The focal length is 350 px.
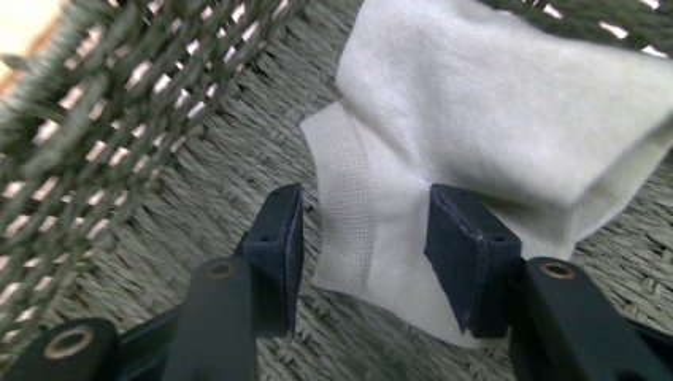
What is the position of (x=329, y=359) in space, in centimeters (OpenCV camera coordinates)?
(-0.2, 5.9, 11.9)

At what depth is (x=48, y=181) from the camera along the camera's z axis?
3.79 inches

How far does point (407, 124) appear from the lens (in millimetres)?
90

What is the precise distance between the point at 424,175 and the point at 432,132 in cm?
1.2

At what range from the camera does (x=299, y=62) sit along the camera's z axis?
137 mm

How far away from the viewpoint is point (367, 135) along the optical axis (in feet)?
0.38

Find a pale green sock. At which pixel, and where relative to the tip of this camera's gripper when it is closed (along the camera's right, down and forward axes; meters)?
(494, 119), offset (0.030, -0.026, -0.028)

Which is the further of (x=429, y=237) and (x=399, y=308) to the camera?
(x=399, y=308)

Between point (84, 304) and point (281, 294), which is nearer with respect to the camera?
point (281, 294)

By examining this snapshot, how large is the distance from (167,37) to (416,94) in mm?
72

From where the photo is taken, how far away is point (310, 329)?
12.1 cm

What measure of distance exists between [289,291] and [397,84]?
6.5cm

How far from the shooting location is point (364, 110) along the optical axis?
0.10 metres

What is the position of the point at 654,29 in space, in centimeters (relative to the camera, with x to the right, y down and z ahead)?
(8.5, -4.3, 9.1)

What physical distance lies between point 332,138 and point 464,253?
63 mm

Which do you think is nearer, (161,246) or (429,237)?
(429,237)

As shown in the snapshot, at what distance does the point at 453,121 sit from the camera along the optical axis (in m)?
0.08

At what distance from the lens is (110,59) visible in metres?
0.09
